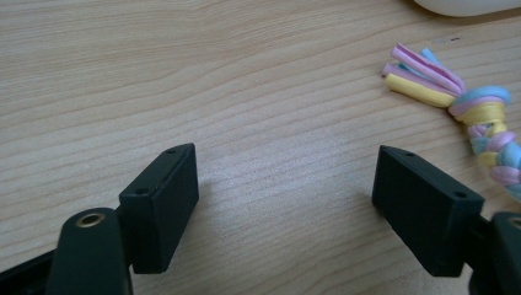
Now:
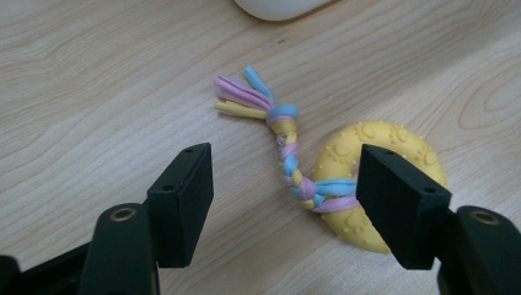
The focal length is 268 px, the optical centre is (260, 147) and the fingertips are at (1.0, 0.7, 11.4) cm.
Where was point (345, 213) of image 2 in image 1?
out of view
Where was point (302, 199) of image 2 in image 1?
out of view
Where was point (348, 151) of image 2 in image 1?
out of view
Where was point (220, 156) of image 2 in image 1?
[382, 138]
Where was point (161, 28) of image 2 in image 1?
[318, 7]
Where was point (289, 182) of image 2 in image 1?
[516, 176]
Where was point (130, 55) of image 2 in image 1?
[283, 22]
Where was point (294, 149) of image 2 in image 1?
[513, 137]
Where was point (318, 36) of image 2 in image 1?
[501, 41]
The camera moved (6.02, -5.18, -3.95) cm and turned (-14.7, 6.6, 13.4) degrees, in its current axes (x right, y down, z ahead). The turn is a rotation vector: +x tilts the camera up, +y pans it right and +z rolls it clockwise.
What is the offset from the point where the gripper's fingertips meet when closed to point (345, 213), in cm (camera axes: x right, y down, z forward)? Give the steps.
Match in image 1: out of view, so can't triangulate
Depth ~ 13.2 cm
Right of the camera = (x - centre x) * depth / focal length = (345 - 260) * 13.2 / 268 = 4.2 cm
Down from the camera = (y - centre y) * depth / focal length = (213 - 147) * 13.2 / 268 = 3.3 cm
Offset = (right, down, depth) - fingertips = (4.2, 3.3, 13.2) - (1.0, 0.7, 11.4) = (3.2, 2.6, 1.8) cm
If I closed now, would that point be between the fingertips? no
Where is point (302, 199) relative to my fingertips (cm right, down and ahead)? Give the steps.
Match in image 1: out of view, so can't triangulate
Depth ~ 13.6 cm
Right of the camera = (x - centre x) * depth / focal length = (302 - 260) * 13.6 / 268 = 2.1 cm
Down from the camera = (y - centre y) * depth / focal length = (199 - 147) * 13.6 / 268 = 2.6 cm
Offset = (right, down, depth) - fingertips = (2.1, 2.6, 13.6) - (1.0, 0.7, 11.4) = (1.1, 1.9, 2.2) cm
If I closed now, would that point be between the fingertips? no
